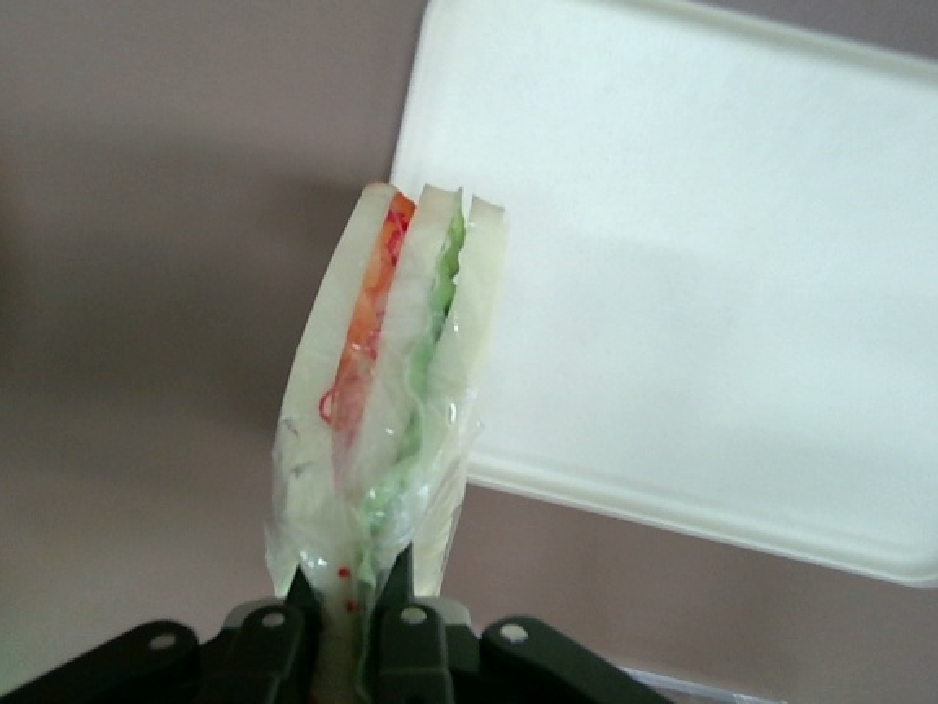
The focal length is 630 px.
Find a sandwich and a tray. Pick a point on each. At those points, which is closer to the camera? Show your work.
Sandwich: pixel (385, 395), depth ≈ 15.6 cm
Tray: pixel (694, 248), depth ≈ 33.5 cm
Compare the depths: 15.6 < 33.5
Closer: sandwich
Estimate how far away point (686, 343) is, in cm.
35.1
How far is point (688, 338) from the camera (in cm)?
35.0
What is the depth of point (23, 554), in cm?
42.7
